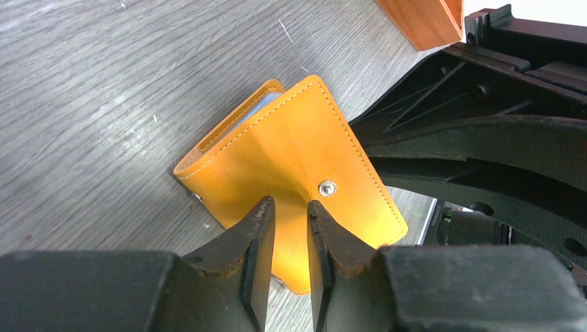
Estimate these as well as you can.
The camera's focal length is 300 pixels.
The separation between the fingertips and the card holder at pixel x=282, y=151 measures three centimetres.
